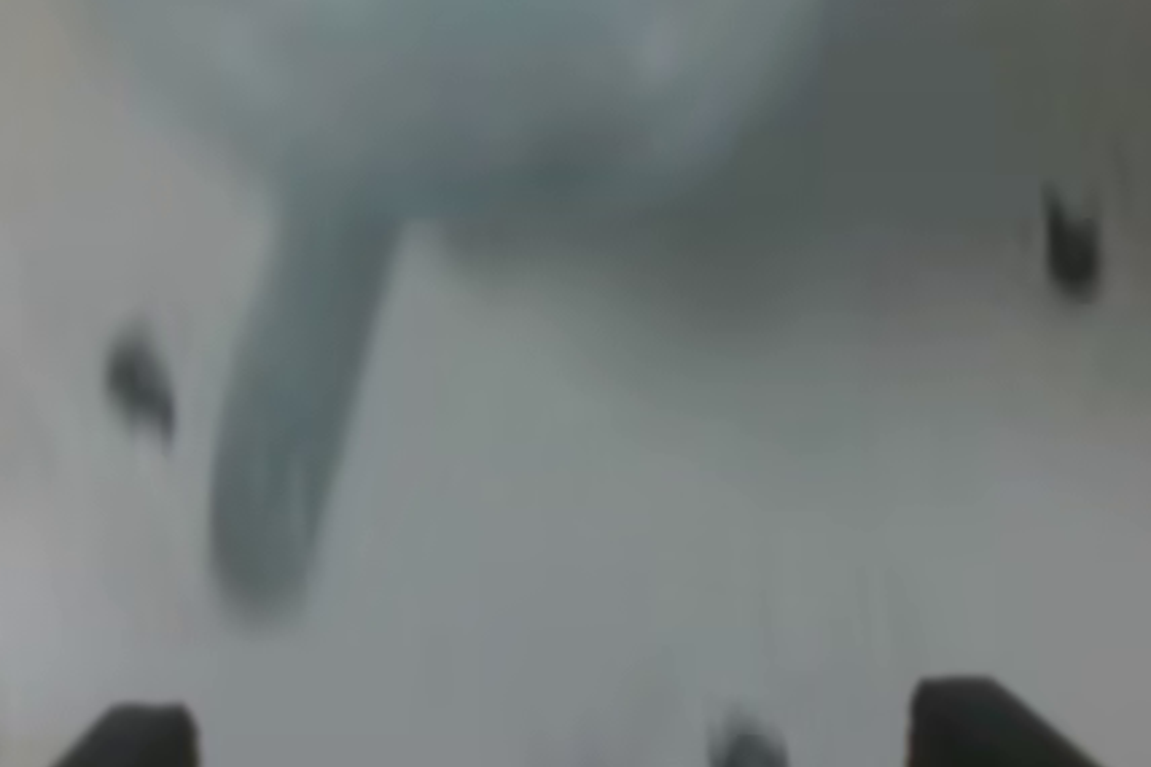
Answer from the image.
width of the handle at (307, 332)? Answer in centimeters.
1.5cm
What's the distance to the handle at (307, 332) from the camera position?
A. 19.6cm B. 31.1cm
A
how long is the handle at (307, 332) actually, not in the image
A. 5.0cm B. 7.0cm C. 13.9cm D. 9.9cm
A
